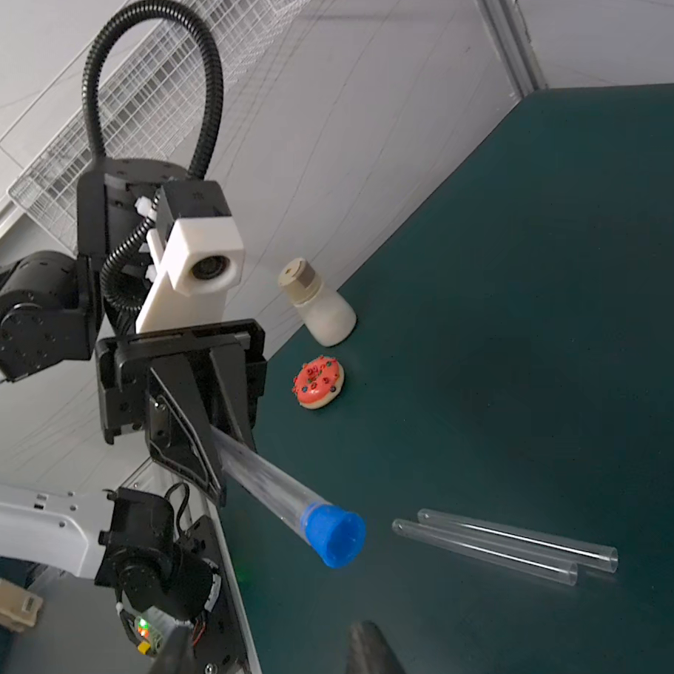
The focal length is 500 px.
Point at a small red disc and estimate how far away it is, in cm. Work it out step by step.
Pixel: (317, 384)
Edge pixels: (296, 397), (342, 367)
Size in the image = √((342 - 296)² + (397 - 367)²) = 55 px
True size ≈ 6.8 cm
Distance = focal length · true size / size in the image = 500 · 6.8 / 55 = 61.8 cm
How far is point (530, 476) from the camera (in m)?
0.407
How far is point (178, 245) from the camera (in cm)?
23.6
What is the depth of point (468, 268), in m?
0.614
